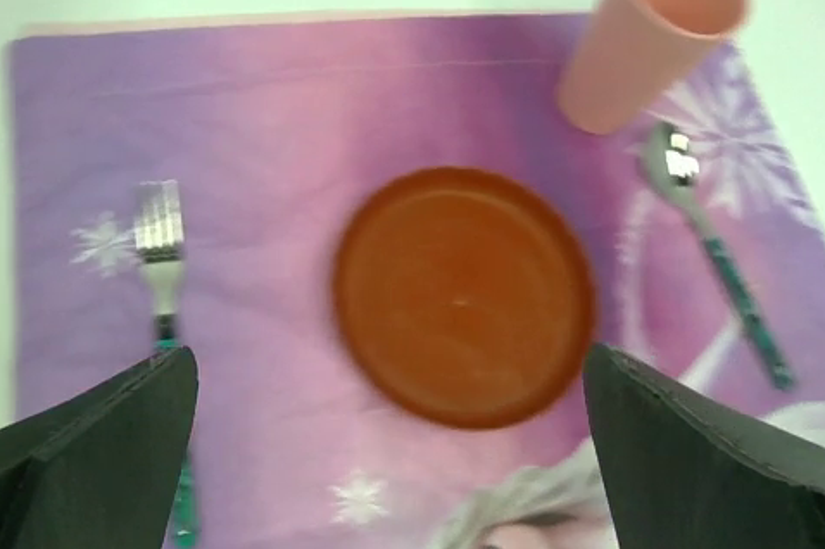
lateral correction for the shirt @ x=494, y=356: Not in frame
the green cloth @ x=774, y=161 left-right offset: No green cloth visible
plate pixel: x=465, y=296
